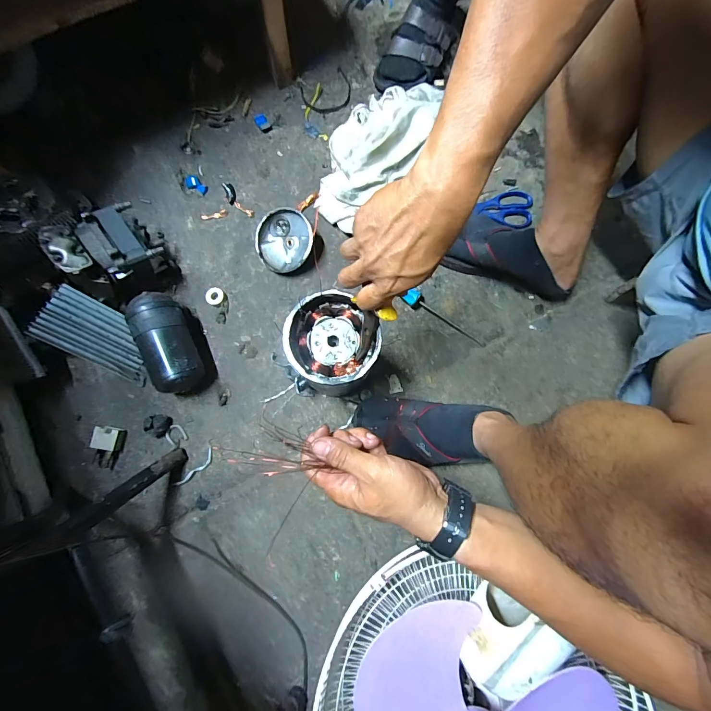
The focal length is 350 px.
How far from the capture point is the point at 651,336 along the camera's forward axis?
0.392 meters

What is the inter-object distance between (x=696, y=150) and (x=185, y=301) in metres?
0.720

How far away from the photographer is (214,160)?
680mm

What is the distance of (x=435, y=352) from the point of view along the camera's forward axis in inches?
24.80

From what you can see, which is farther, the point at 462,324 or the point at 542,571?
the point at 462,324

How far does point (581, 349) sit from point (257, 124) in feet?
2.429

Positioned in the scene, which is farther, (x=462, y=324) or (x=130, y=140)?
(x=130, y=140)

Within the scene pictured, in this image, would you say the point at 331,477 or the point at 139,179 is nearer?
the point at 331,477

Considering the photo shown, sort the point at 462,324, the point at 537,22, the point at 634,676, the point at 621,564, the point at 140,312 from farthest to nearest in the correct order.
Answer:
the point at 462,324 → the point at 140,312 → the point at 634,676 → the point at 537,22 → the point at 621,564

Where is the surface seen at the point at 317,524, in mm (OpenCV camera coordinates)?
(-63, 278, 584)

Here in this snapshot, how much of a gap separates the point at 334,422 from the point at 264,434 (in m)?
0.120

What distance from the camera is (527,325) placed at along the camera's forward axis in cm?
63.9

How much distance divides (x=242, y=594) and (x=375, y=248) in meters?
0.571

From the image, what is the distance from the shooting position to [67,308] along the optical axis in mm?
549

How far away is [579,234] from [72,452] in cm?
87.8

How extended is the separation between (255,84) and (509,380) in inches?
31.66

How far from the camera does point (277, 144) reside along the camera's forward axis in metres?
0.683

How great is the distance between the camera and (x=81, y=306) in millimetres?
559

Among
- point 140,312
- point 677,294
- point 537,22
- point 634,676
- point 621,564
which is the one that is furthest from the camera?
point 140,312

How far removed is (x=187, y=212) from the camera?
2.196 ft

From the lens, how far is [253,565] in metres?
0.570

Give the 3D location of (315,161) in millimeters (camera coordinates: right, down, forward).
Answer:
(-77, -375, 684)

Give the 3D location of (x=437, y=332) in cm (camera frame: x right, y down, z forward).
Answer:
(14.8, -4.2, 63.6)
